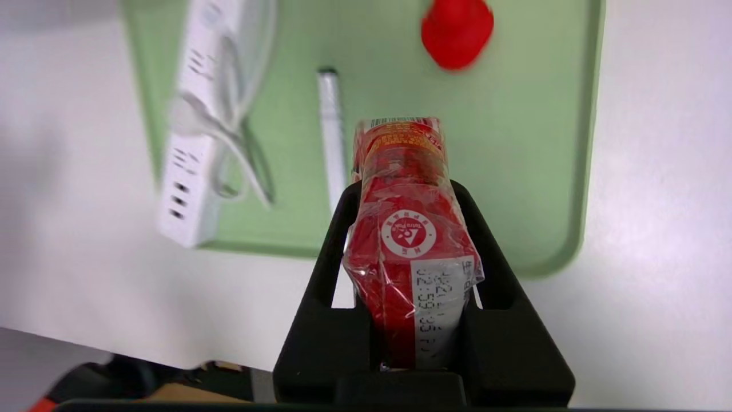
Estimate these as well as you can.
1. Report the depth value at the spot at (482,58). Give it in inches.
Approximately 10.0 inches.
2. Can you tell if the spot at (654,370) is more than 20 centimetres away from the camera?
Yes.
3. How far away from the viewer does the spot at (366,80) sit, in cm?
Maybe 28.5 centimetres.
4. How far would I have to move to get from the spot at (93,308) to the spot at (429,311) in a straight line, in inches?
21.8 inches or so.
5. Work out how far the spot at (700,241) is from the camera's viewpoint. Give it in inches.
Maybe 9.4 inches.
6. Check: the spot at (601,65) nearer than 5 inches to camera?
No.
